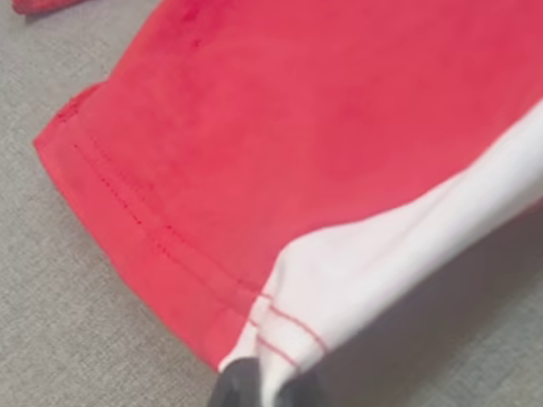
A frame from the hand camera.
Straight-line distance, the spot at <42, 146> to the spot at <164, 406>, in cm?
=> 9.9 cm
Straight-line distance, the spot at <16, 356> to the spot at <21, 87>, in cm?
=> 12.4 cm
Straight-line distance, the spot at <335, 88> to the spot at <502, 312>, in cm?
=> 8.0 cm
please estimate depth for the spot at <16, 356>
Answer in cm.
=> 18.3 cm
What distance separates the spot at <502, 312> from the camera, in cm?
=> 15.4 cm
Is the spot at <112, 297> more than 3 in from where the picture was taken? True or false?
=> true
